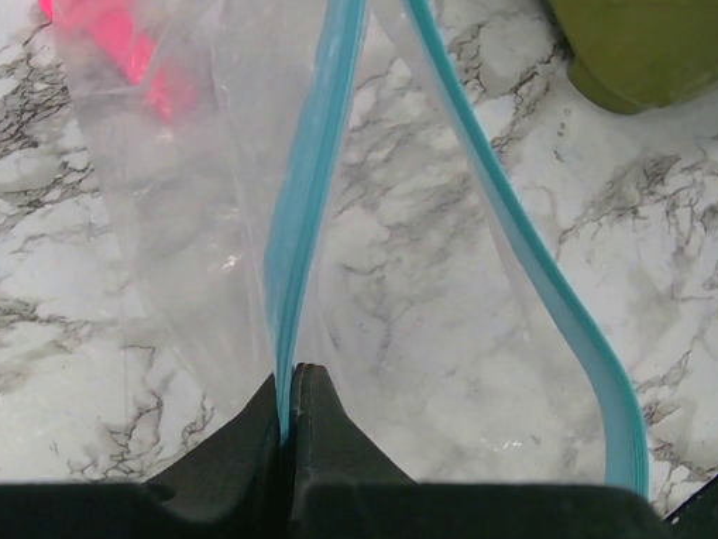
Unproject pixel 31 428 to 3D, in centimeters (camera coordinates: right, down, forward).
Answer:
(-16.3, 7.9, 29.0)

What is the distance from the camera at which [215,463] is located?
8.3 centimetres

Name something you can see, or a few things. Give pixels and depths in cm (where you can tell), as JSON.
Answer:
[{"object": "zip-top bag", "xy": [188, 168], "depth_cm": 34.5}, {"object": "zipper", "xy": [308, 209]}]

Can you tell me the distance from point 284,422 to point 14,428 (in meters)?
0.248

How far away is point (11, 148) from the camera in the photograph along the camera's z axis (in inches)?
12.43

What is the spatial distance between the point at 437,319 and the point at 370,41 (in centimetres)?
18.5

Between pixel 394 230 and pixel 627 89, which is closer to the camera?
pixel 394 230

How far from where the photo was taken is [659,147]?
0.472 m

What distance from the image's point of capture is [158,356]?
31.8cm

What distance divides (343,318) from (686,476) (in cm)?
26.4

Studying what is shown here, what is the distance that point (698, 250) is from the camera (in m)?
0.464

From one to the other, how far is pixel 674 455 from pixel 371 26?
13.85 inches

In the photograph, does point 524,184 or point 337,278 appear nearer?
point 337,278

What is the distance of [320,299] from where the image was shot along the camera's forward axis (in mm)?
356

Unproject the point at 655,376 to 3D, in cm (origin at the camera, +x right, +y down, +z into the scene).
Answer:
(20.3, 7.4, 42.6)

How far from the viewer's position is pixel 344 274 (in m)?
0.365

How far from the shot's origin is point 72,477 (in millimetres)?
292

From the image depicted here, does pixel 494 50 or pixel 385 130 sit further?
pixel 494 50
